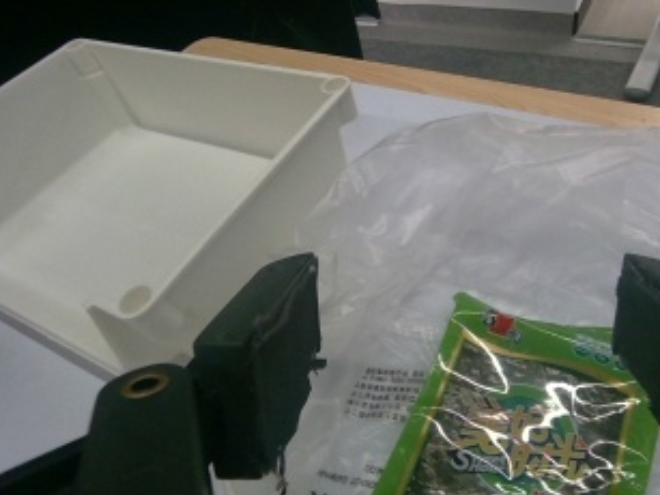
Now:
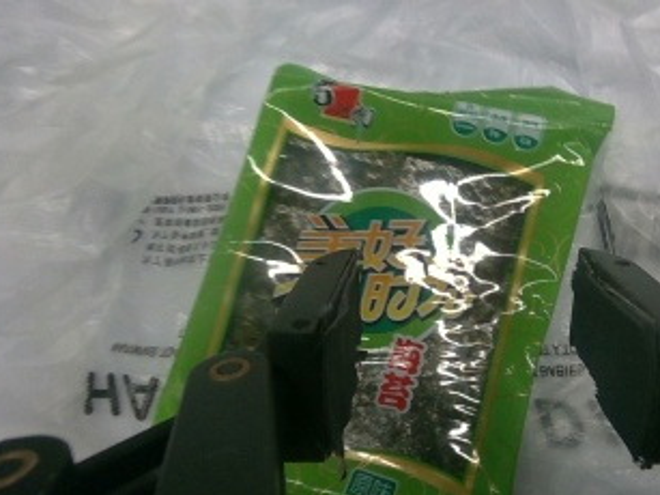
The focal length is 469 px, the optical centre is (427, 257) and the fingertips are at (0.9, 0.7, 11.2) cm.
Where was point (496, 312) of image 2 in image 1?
[605, 482]
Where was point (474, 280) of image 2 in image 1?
[589, 456]
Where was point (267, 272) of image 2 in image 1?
[444, 431]
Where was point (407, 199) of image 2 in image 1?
[541, 393]
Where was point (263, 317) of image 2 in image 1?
[439, 463]
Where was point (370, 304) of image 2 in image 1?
[515, 464]
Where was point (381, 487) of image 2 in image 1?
out of view
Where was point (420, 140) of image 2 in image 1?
[551, 356]
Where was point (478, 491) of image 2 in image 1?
out of view
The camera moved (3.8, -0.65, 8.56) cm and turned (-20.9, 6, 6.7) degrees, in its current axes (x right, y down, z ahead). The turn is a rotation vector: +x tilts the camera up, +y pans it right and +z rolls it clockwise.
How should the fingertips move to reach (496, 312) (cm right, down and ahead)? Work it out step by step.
Match in image 1: (605, 482)
Lens distortion: small
Corrected for the turn = (605, 482) rotated by (20.9, -6, -6.7) degrees = (550, 276)
Disparity in x = 550 - 496 = 54 px
Pixels from centre = 550 - 427 = 123 px
Depth = (focal length * move right - pixels from centre * move ahead) / disparity = (469 * 3.8 - 123 * 8.56) / 54 = (1782.2 - 1052.88) / 54 = 729.32 / 54 = 13.5 cm
Right of the camera = (x - centre x) * depth / focal length = (496 - 427) * 13.5 / 469 = 2.0 cm
Down from the camera = (y - centre y) * depth / focal length = (312 - 257) * 13.5 / 469 = 1.6 cm
From the fingertips = (right, down, depth) - fingertips = (2.0, 1.6, 13.5) - (0.9, 0.7, 11.2) = (1.1, 0.9, 2.3) cm
Between the fingers? no
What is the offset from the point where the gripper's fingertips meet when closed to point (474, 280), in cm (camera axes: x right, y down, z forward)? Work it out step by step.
Match in image 1: (589, 456)
Lens distortion: small
Corrected for the turn = (589, 456) rotated by (20.9, -6, -6.7) degrees = (536, 256)
Disparity in x = 536 - 474 = 62 px
Pixels from centre = 536 - 427 = 109 px
Depth = (focal length * move right - pixels from centre * move ahead) / disparity = (469 * 3.8 - 109 * 8.56) / 62 = (1782.2 - 933.04) / 62 = 849.16 / 62 = 13.7 cm
Right of the camera = (x - centre x) * depth / focal length = (474 - 427) * 13.7 / 469 = 1.4 cm
Down from the camera = (y - centre y) * depth / focal length = (280 - 257) * 13.7 / 469 = 0.7 cm
From the fingertips = (right, down, depth) - fingertips = (1.4, 0.7, 13.7) - (0.9, 0.7, 11.2) = (0.5, 0.0, 2.5) cm
Between the fingers? no
